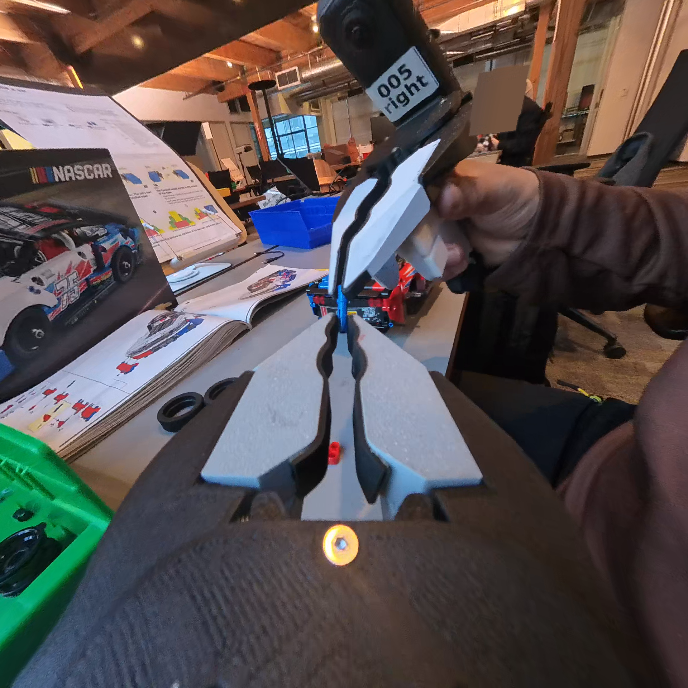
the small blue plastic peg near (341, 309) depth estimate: 139 mm
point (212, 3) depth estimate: 3832 mm
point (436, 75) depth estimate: 179 mm
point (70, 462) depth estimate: 261 mm
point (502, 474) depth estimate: 65 mm
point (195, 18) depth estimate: 3981 mm
